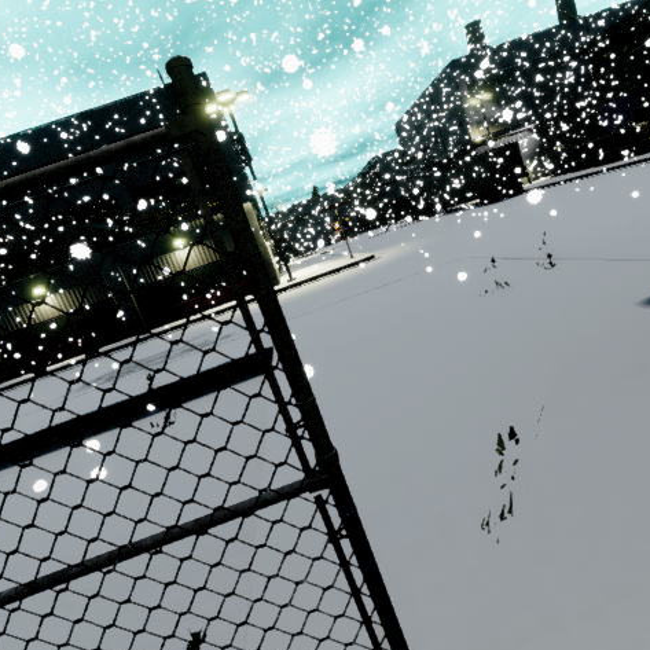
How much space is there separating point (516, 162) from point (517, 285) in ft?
111

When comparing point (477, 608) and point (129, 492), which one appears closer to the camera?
point (477, 608)

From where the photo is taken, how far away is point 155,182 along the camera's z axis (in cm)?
3180

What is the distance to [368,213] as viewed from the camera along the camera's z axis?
290 inches

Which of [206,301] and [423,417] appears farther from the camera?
[206,301]

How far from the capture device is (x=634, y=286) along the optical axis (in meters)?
4.69

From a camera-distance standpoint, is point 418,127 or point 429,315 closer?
point 429,315

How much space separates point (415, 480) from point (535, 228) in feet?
43.0

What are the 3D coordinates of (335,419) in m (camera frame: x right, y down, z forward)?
(0.11, 0.87, 4.01)

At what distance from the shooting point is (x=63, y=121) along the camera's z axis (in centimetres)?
3066

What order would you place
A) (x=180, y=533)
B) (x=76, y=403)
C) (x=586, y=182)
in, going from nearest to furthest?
(x=180, y=533) < (x=76, y=403) < (x=586, y=182)

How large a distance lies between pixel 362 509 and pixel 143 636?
4.55 ft

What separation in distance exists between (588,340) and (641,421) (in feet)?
4.76

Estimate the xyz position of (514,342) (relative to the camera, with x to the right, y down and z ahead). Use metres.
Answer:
(1.90, 0.18, 4.34)

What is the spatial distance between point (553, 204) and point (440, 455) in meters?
19.8

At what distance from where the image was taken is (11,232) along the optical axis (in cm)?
3126

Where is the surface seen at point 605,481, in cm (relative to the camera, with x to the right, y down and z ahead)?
(139, 78, 214)

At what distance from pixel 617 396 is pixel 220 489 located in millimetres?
3649

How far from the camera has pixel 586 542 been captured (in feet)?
6.06

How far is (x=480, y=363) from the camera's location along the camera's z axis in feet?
13.5

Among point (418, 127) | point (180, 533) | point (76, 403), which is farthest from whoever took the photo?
point (418, 127)

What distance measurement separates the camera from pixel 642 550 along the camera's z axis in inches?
67.8

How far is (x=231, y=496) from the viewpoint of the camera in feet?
14.2
